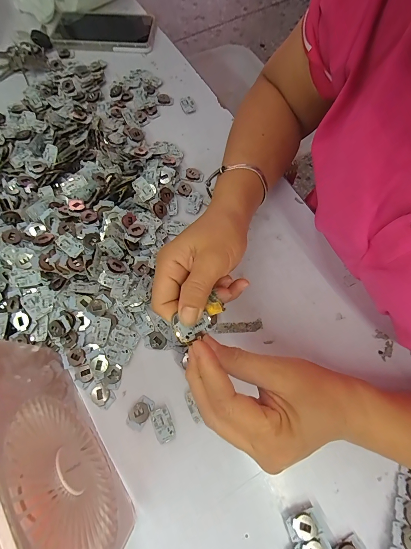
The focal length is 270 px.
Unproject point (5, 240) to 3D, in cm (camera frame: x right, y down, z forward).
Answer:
(-22.7, -3.8, 30.9)

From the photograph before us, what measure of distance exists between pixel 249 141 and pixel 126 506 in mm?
365

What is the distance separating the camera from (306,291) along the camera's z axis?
0.316 meters

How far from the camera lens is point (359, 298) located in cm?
31.1

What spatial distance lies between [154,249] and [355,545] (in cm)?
33.4

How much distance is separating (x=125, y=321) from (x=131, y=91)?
1.147 feet

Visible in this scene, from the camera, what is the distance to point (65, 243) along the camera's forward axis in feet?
0.976

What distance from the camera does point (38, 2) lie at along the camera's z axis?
1.439 ft

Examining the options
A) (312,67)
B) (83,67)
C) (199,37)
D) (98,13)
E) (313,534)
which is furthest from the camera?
(199,37)

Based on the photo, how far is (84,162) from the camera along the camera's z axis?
1.154 feet

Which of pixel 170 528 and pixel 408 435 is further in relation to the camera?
pixel 170 528

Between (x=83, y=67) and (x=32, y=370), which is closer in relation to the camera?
(x=32, y=370)

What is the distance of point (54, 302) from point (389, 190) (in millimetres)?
327

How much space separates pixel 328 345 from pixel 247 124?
10.22 inches

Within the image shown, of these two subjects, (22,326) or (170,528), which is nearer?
(170,528)

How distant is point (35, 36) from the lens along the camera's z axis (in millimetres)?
433

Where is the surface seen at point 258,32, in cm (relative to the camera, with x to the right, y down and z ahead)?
(30.2, -137.9, 155.3)

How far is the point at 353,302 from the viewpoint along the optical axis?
311mm

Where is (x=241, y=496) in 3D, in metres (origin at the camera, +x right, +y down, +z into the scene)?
(0.033, 0.204, 0.250)

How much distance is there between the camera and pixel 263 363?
0.651ft

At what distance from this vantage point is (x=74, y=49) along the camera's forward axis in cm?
44.4

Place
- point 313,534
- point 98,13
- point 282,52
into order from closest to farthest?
point 313,534 → point 282,52 → point 98,13

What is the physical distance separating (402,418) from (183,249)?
0.208m
